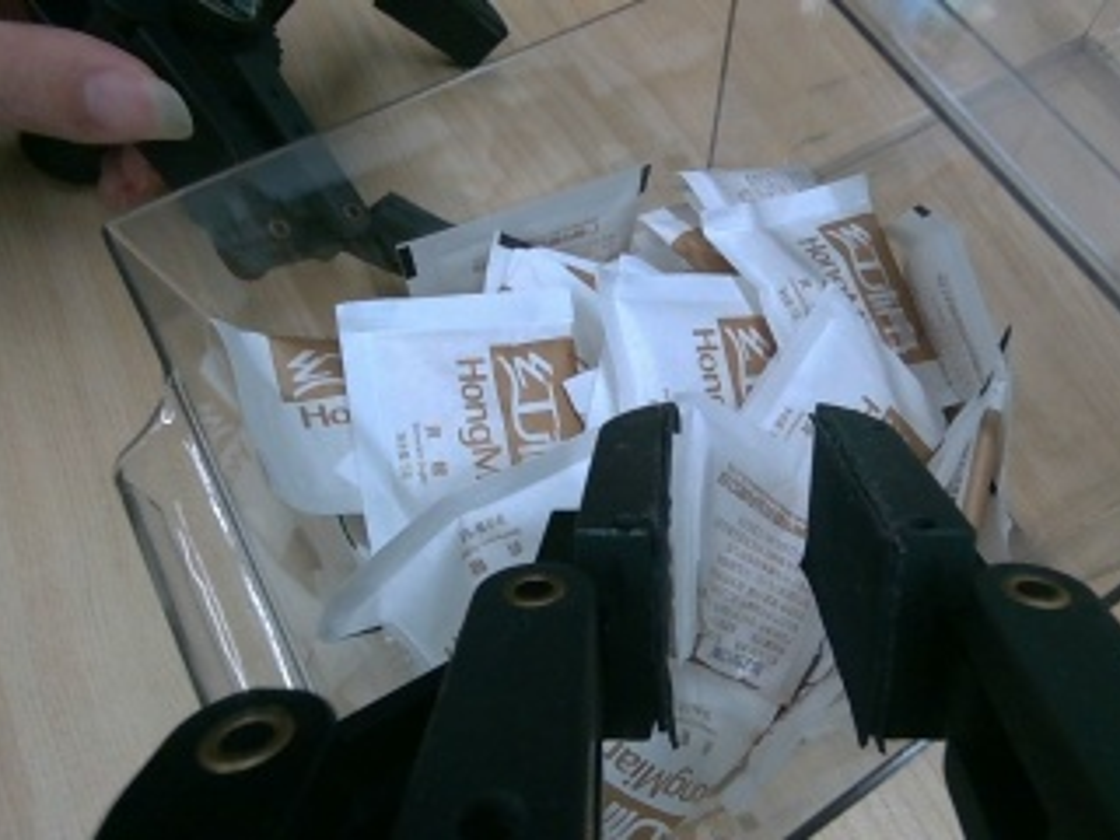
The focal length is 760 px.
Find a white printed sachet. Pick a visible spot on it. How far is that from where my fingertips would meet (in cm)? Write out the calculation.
Where the fingertips would meet: at (737, 463), depth: about 11.2 cm
White printed sachet: at (460, 362), depth: about 16.1 cm
Forward = object depth - fingertip depth = 16.1 - 11.2 = 4.9 cm
Right of the fingertips: about -5.5 cm
Down from the fingertips: about -1.9 cm
Straight-line distance = sqrt(forward^2 + right^2 + down^2) = sqrt(4.9^2 + (-5.5)^2 + (-1.9)^2) = 7.6 cm
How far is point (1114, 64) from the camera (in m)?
0.303
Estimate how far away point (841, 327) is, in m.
0.170
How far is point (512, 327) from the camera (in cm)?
16.8
